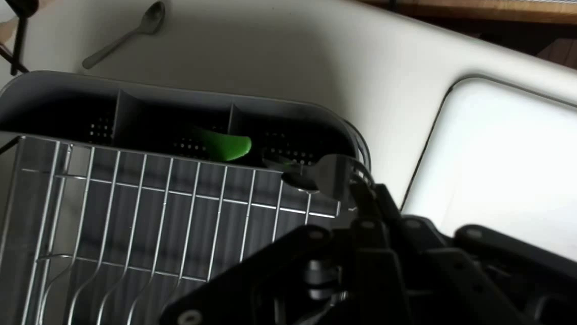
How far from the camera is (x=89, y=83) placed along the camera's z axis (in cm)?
31.6

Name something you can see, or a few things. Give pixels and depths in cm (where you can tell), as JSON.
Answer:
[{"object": "spoon", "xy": [301, 182]}, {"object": "silver fork", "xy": [336, 172], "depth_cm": 20.7}, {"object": "green utensil", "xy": [230, 146], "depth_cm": 28.1}]

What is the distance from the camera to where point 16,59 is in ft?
1.638

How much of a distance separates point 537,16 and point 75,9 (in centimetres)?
61.2

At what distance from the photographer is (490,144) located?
392 millimetres

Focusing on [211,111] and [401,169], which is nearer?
[211,111]

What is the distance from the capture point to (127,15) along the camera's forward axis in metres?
0.484

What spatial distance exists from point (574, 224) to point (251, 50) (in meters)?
0.404

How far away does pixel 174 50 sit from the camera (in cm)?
47.0

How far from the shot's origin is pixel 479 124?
0.394m

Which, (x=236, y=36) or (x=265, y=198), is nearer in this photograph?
(x=265, y=198)

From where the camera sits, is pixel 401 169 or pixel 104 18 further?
pixel 104 18

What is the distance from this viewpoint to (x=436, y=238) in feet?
0.387

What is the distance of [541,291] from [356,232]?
5.4cm

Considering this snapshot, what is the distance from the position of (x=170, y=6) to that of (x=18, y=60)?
215mm

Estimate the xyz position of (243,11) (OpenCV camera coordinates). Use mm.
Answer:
(-55, -184, 460)

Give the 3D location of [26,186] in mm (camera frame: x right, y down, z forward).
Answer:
(-256, 24, 373)

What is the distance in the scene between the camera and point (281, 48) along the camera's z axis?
17.67 inches
